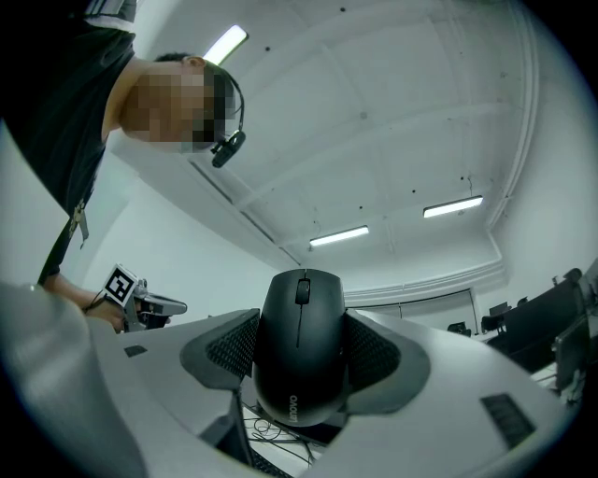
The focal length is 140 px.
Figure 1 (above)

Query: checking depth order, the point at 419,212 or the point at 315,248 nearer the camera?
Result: the point at 419,212
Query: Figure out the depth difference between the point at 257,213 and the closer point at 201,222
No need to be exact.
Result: 96 cm
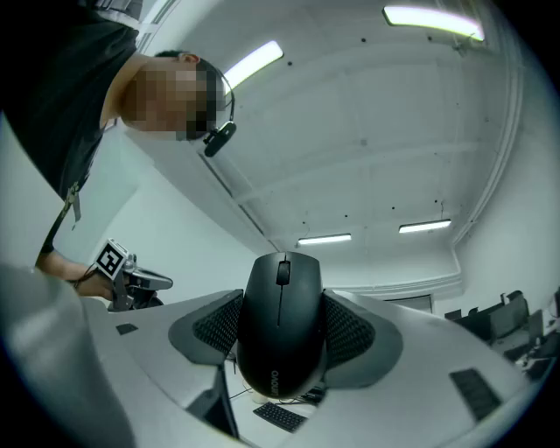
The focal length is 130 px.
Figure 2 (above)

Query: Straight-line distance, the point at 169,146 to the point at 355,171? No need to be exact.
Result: 348 cm
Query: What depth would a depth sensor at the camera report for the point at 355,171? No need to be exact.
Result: 205 cm
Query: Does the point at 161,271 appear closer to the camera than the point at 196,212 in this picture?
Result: yep
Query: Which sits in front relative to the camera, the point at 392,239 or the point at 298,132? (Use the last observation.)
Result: the point at 298,132
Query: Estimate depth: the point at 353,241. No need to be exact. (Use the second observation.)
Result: 347 cm
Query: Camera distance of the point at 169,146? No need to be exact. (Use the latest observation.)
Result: 185 cm
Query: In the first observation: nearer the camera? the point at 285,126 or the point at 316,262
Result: the point at 285,126
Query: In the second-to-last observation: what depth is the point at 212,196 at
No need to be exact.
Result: 258 cm
